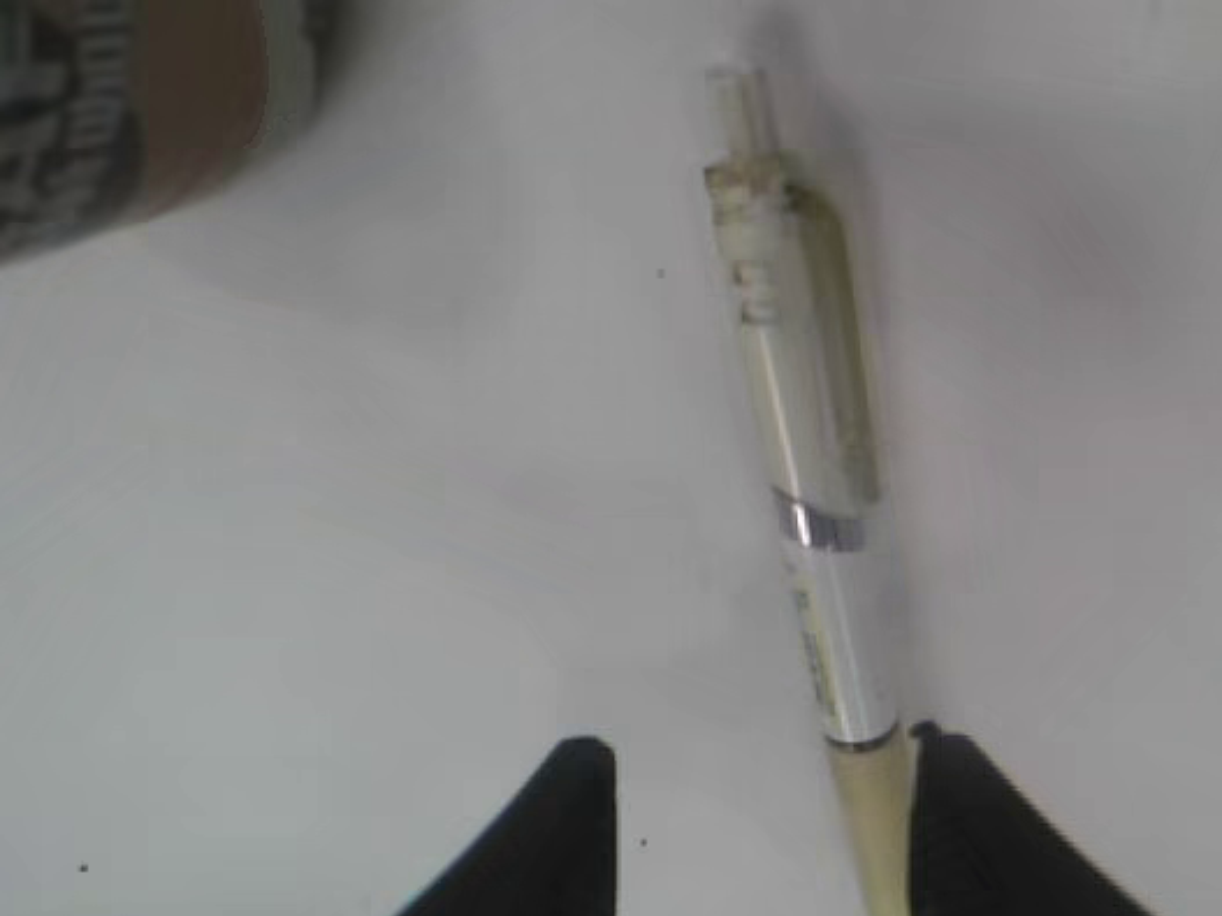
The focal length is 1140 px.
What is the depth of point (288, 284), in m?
0.16
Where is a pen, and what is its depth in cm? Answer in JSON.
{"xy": [780, 233], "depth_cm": 14.3}
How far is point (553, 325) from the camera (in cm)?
15.8
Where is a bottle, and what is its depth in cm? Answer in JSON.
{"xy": [135, 103], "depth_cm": 10.4}
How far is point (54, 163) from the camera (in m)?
0.10
